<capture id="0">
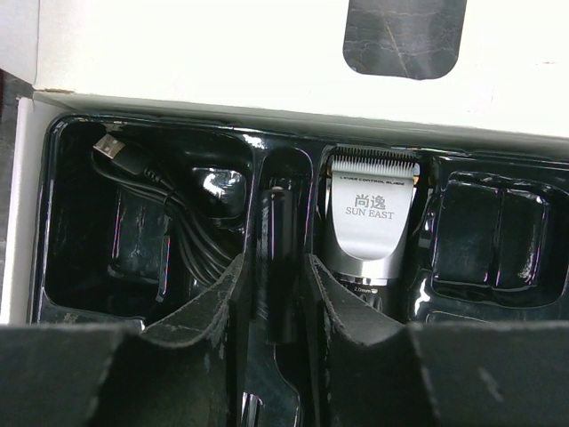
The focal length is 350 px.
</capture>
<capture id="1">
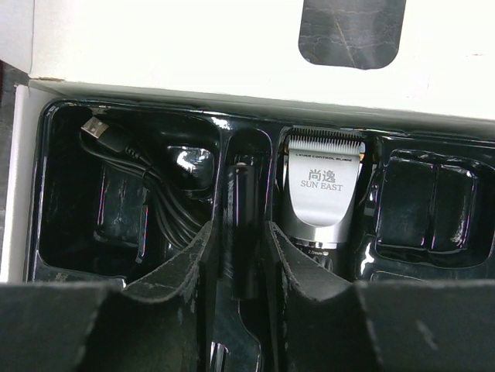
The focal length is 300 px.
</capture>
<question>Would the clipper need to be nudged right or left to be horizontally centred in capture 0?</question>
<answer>left</answer>
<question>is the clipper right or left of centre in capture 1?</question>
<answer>right</answer>
